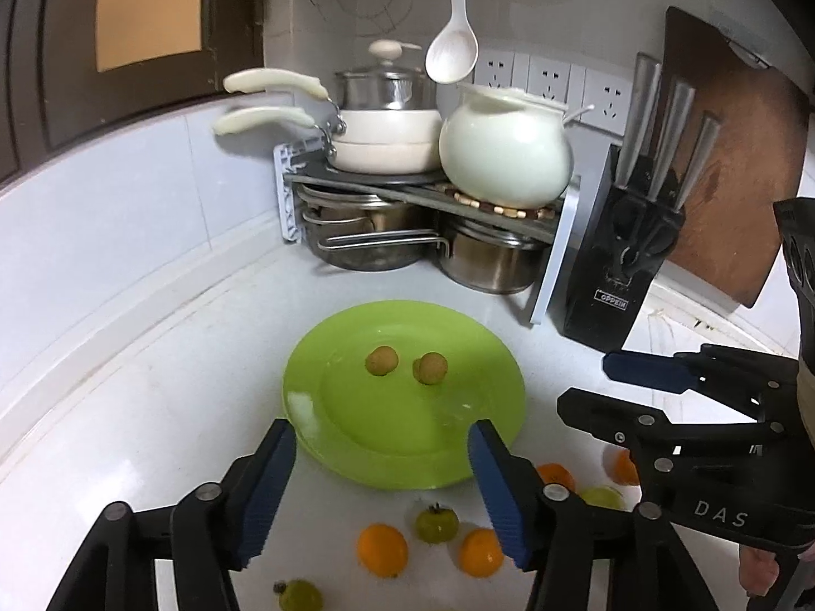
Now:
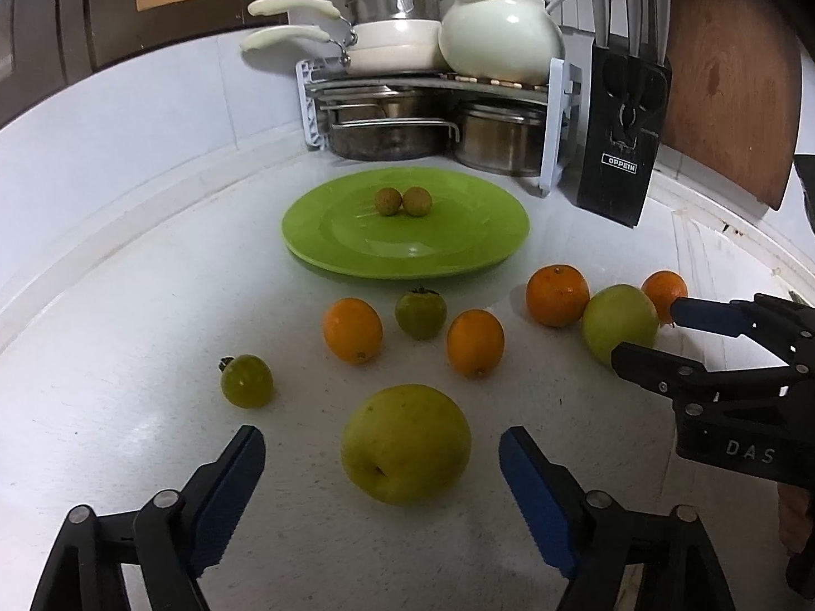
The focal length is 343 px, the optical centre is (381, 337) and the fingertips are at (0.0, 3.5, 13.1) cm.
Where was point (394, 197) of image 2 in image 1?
[391, 359]
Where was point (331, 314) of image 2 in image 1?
[363, 539]
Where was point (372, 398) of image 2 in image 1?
out of view
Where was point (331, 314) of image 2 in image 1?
[362, 538]
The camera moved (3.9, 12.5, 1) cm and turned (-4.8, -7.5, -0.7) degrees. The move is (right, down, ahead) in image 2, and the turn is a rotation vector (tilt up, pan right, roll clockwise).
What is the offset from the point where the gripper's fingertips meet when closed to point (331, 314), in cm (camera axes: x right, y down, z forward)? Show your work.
In image 1: (363, 539)
Lens distortion: too large to triangulate
Depth by eye: about 18.4 cm
Right of the camera = (x - centre x) * depth / focal length = (331 - 381) * 18.4 / 343 = -2.7 cm
Down from the camera = (y - centre y) * depth / focal length = (314 - 337) * 18.4 / 343 = -1.2 cm
Offset = (right, down, depth) - fingertips = (-2.7, -1.2, 18.4) - (0.0, 3.5, 13.1) = (-2.7, -4.7, 5.3) cm
If I closed now, would that point be between the fingertips? no
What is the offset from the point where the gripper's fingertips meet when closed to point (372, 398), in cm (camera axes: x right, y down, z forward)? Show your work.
In image 1: out of view, so can't triangulate
Depth by eye: about 12.6 cm
Right of the camera = (x - centre x) * depth / focal length = (372 - 381) * 12.6 / 343 = -0.3 cm
Down from the camera = (y - centre y) * depth / focal length = (398 - 337) * 12.6 / 343 = 2.2 cm
Offset = (right, down, depth) - fingertips = (-0.3, 2.2, 12.6) - (0.0, 3.5, 13.1) = (-0.3, -1.3, -0.5) cm
If I closed now, would that point be between the fingertips? maybe
